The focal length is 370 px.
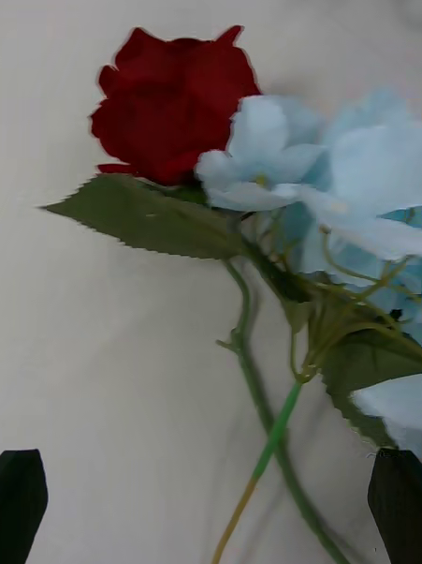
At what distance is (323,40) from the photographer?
0.677ft

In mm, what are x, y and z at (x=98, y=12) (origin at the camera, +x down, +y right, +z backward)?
(-173, -72, -231)

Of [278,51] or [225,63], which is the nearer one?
[225,63]

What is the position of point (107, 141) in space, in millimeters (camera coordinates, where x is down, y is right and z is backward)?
(-66, -49, -171)

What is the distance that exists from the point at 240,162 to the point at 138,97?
56mm

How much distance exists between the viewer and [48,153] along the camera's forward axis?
0.23 metres

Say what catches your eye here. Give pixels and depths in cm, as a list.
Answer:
- blue bloom [360, 193]: 10.7 cm
- crossed stems [276, 431]: 19.6 cm

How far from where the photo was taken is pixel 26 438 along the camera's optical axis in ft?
0.72

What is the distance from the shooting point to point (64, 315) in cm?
22.2

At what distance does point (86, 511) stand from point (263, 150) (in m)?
0.22

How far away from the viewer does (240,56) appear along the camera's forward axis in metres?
0.16

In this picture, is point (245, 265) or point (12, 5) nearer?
point (245, 265)

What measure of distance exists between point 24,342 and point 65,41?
19.5 cm

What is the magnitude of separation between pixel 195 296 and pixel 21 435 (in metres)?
0.14

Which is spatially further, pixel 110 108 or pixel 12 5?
pixel 12 5

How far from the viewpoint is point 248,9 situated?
0.705 ft

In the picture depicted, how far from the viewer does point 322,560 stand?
18.9cm

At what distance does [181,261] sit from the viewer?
0.694ft
